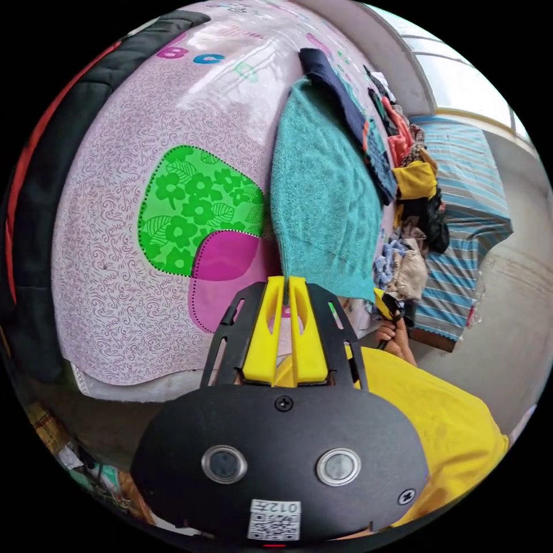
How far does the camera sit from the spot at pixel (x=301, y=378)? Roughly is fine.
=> 6 centimeters.
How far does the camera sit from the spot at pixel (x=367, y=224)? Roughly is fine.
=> 37 centimeters.
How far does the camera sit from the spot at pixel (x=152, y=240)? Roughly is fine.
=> 11 centimeters.
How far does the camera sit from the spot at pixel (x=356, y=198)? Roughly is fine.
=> 31 centimeters.
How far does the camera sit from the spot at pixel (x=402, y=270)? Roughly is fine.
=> 55 centimeters.
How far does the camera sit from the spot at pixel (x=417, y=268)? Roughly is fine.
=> 56 centimeters.
